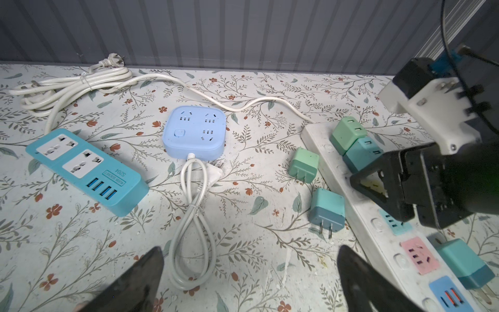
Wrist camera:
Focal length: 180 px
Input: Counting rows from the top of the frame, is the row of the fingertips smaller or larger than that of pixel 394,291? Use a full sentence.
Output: The row number is smaller for the fingertips.
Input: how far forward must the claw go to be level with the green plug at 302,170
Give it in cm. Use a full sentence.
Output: Moving straight along its axis, the tool tip reaches the level of the green plug at 302,170 after 17.6 centimeters.
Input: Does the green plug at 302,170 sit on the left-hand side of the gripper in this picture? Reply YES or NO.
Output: NO
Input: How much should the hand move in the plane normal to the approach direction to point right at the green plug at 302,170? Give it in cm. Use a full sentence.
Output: The in-plane displacement from the gripper axis to the green plug at 302,170 amounts to 8.6 centimeters to the right and 5.6 centimeters down.
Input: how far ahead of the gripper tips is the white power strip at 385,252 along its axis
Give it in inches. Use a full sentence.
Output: The approach depth from the fingertips to the white power strip at 385,252 is about 3.1 inches.
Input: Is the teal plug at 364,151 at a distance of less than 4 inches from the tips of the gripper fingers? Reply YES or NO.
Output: NO
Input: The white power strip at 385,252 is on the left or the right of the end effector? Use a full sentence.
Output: To line up with the white power strip at 385,252, the gripper must shift right.
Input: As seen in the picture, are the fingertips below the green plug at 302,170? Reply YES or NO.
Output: YES.
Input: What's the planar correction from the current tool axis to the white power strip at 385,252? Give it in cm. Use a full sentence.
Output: The alignment correction needed for the white power strip at 385,252 in the end effector's frame is 16.7 centimeters to the right and 10.6 centimeters down.
